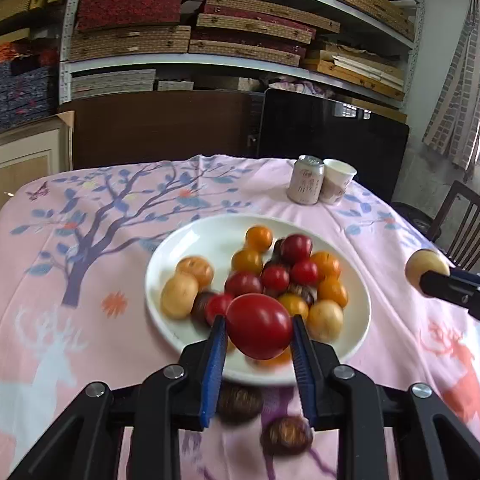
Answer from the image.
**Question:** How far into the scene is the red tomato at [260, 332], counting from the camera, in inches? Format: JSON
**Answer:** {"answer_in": 4.3}

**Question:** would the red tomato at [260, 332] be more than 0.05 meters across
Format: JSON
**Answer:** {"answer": false}

